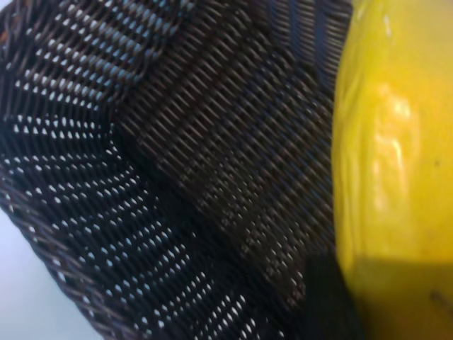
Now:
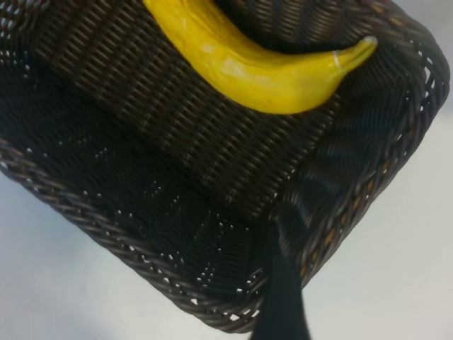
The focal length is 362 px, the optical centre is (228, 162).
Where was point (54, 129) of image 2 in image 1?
[126, 223]
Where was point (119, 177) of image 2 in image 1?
[188, 294]
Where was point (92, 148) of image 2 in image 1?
[163, 249]
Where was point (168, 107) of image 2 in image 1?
[255, 205]
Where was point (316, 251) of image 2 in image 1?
out of view
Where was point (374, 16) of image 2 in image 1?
out of view
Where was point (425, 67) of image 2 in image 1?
out of view
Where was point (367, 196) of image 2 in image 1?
out of view
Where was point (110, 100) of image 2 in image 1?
[190, 187]
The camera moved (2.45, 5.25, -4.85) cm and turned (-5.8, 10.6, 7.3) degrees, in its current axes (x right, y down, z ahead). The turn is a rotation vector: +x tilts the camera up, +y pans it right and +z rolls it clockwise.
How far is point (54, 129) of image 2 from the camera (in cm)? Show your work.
Match in image 1: (126, 223)
Lens distortion: small
Corrected for the turn = (126, 223) rotated by (5.8, -10.6, -7.3) degrees = (58, 206)
Shift in y = 206 - 129 = 77 px
Pixels from centre = 206 - 162 = 44 px
Depth = (focal length * move down - pixels from centre * move ahead) / shift = (362 * 5.25 - 44 * (-4.85)) / 77 = (1900.5 - (-213.4)) / 77 = 2113.9 / 77 = 27.5 cm
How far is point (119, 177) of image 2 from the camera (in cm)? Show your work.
Match in image 1: (188, 294)
Lens distortion: small
Corrected for the turn = (188, 294) rotated by (5.8, -10.6, -7.3) degrees = (136, 266)
Shift in y = 266 - 177 = 89 px
Pixels from centre = 266 - 162 = 104 px
Depth = (focal length * move down - pixels from centre * move ahead) / shift = (362 * 5.25 - 104 * (-4.85)) / 89 = (1900.5 - (-504.4)) / 89 = 2404.9 / 89 = 27.0 cm
